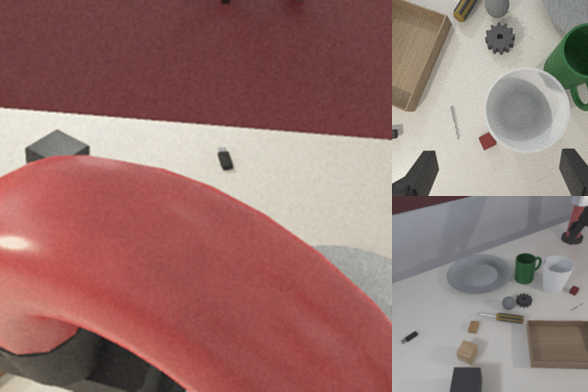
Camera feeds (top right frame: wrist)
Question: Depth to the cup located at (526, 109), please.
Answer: It's about 10.1 in away.

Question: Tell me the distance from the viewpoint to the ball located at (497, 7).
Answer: Estimated at 9.7 in.

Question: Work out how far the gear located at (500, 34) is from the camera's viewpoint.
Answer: 10.3 in, roughly.

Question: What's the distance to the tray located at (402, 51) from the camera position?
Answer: 11.2 in, roughly.

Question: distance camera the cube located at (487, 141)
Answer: Maybe 9.5 in.

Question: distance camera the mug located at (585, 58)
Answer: Somewhere near 9.6 in.

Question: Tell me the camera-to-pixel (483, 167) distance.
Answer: Approximately 10.1 in.

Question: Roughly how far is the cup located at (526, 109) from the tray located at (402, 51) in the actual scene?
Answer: ~9.2 in

